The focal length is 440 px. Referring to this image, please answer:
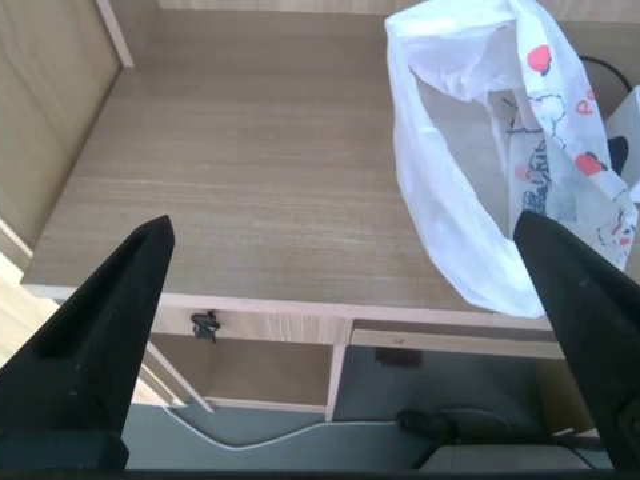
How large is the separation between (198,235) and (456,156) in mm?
296

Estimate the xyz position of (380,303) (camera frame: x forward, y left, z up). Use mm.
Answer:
(399, -55, -58)

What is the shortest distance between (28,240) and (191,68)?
0.30 meters

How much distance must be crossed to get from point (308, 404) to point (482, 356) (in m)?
0.47

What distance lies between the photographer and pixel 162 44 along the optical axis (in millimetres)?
610

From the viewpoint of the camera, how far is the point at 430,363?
43.27 inches

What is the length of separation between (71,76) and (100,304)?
49.4 cm

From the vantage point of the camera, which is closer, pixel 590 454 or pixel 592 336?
pixel 592 336

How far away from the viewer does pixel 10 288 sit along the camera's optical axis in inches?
18.86

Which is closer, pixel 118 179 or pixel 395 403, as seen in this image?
pixel 118 179

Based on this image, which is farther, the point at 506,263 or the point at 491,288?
the point at 491,288

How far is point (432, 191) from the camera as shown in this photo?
376 millimetres

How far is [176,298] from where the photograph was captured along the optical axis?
40.2 cm

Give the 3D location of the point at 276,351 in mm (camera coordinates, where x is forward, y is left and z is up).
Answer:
(983, 95, -251)

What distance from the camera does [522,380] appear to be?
3.557ft

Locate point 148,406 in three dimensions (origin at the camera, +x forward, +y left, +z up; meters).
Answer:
(1.023, 0.405, -0.396)

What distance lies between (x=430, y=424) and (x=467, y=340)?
1.990 feet

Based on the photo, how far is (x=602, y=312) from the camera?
9.1 centimetres

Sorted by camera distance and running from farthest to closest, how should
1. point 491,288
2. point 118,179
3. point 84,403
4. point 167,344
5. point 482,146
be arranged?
point 167,344, point 482,146, point 118,179, point 491,288, point 84,403

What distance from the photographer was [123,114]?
1.732 feet

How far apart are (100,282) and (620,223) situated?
1.429 ft

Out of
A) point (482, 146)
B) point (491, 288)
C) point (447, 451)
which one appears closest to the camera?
point (491, 288)

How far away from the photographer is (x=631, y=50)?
25.09 inches
